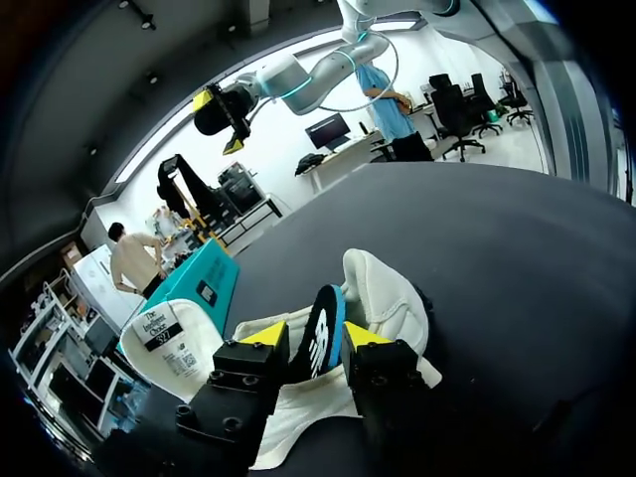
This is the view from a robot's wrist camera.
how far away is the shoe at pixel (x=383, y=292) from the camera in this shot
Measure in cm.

Approximately 10.8 centimetres

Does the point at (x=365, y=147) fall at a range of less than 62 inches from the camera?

No

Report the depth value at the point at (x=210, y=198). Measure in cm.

Approximately 207.5 centimetres

